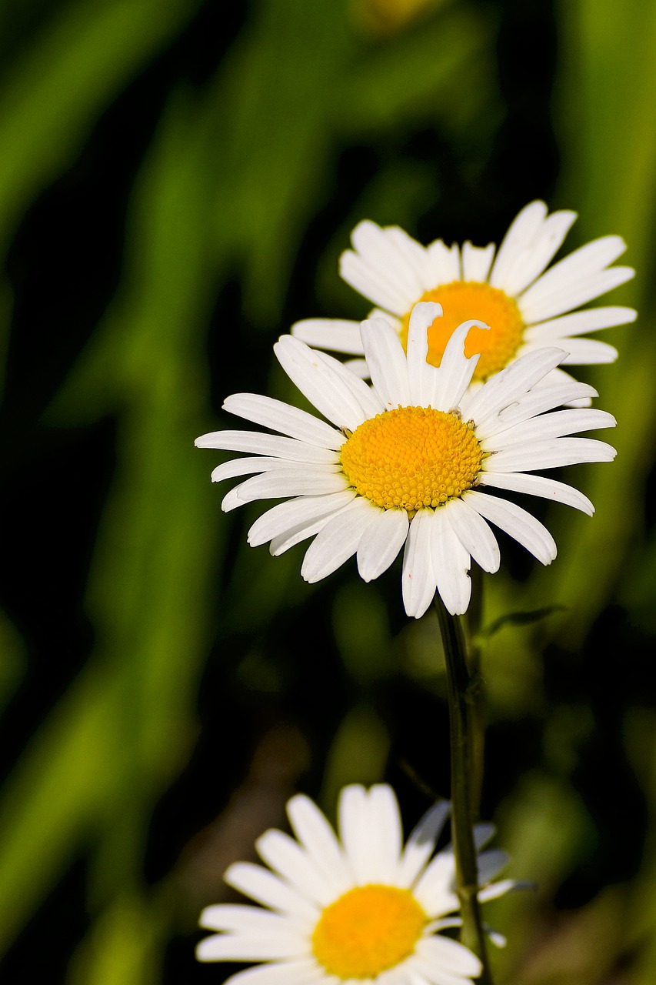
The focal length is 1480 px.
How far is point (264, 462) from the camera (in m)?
0.179
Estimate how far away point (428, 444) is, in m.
0.178
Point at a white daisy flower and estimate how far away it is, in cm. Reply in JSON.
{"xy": [409, 458], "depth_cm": 17.7}
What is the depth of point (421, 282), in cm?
22.3
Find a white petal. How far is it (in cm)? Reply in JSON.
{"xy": [267, 444], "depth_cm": 18.2}
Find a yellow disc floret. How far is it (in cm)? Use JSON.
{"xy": [412, 458], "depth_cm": 17.7}
